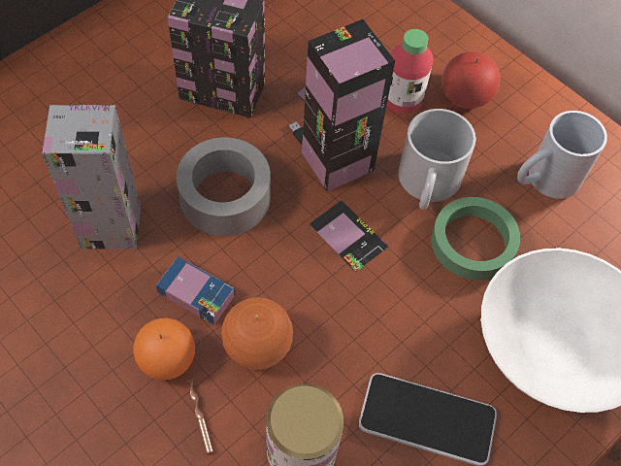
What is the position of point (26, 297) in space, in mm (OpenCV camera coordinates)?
(-332, 76, 972)

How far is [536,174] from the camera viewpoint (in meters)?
1.056

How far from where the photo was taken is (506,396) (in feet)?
3.080

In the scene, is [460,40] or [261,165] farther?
[460,40]

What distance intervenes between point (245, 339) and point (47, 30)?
57.4 centimetres

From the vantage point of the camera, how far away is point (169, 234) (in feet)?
3.352

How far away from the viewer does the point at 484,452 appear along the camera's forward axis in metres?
0.898

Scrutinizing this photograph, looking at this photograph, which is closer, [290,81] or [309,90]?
[309,90]

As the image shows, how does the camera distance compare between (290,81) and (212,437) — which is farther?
(290,81)

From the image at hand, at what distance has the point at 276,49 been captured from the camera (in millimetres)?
1175

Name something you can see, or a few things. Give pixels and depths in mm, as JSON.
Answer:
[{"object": "box", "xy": [93, 175], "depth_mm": 869}]

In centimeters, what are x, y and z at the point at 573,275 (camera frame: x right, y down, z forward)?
(30.2, 4.8, 98.2)

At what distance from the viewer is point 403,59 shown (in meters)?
1.054

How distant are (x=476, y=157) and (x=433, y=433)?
14.73 inches

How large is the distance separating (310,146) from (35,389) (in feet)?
1.421

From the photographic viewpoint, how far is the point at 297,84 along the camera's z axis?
1145 millimetres

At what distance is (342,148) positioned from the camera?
0.991 metres

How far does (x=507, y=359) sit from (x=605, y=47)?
53.8 cm
